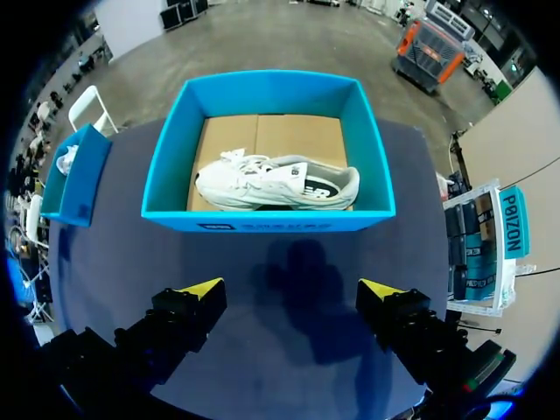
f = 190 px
(1) How far is the surface at 319,348 from me, looking through this camera?
Solution: 307 mm
(2) Give the depth of the surface at 310,108 relative to the camera.
Solution: 393 mm
(3) At what distance from the camera does the surface at 255,290 appear?
Solution: 328 mm
(4) Give me the depth of the surface at 336,101.
Solution: 365 mm
(5) I need the actual distance from the surface at 255,290 to the surface at 319,348, not the on-screen one.
Solution: 185 mm
(6) Along the viewing direction, how far away is the surface at 357,349?
Solution: 310 mm
